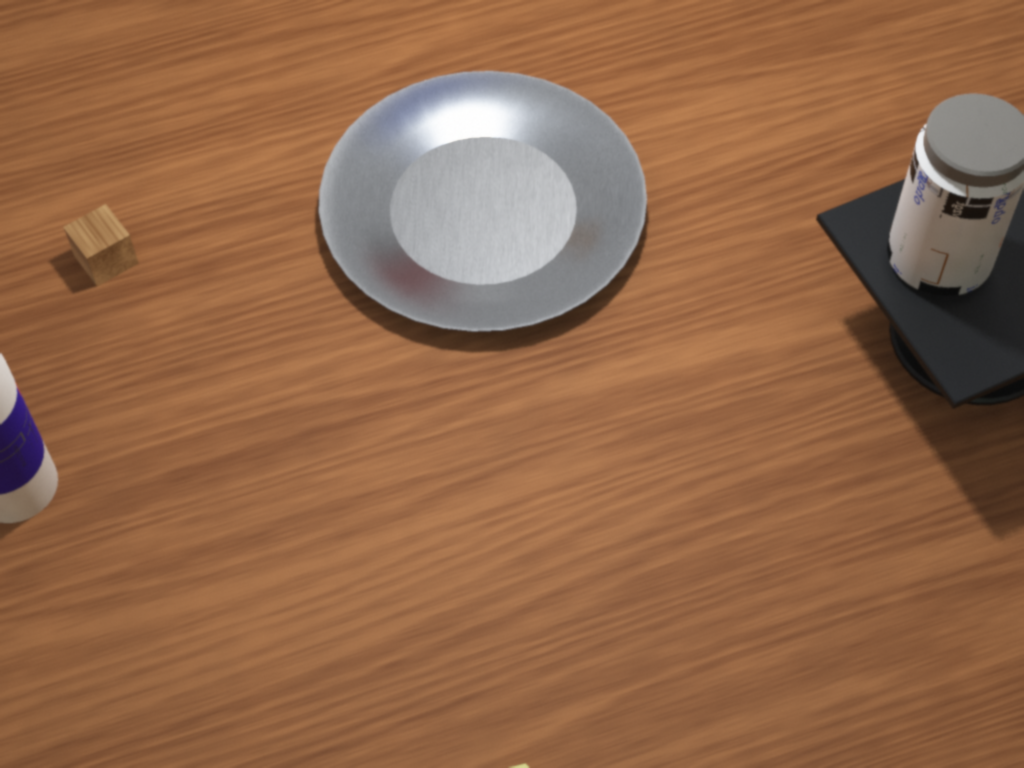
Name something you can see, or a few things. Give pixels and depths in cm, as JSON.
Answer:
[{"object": "jar", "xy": [958, 195], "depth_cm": 107.8}, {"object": "cube", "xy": [101, 245], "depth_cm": 128.2}]

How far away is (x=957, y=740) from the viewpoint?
111.4 cm

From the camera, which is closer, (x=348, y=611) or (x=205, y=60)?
(x=348, y=611)

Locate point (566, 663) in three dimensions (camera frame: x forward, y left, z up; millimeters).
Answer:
(1144, -36, -183)

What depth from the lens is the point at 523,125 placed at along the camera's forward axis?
1.374 metres

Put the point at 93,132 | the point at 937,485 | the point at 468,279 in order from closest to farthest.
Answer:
the point at 937,485 < the point at 468,279 < the point at 93,132

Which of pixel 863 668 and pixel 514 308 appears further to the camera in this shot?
pixel 514 308

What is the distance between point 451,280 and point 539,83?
191 millimetres

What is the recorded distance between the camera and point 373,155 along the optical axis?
4.443ft

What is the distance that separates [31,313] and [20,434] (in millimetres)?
183

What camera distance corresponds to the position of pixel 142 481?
1.218 m

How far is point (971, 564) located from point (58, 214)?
0.722m

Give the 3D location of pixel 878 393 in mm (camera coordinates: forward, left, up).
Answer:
(1251, -262, -7)

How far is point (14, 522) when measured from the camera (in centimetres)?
120.2

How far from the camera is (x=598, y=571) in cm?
117.9

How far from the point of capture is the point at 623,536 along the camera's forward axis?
46.94 inches

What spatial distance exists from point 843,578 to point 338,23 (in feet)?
2.048

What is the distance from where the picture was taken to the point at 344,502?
1.208 meters
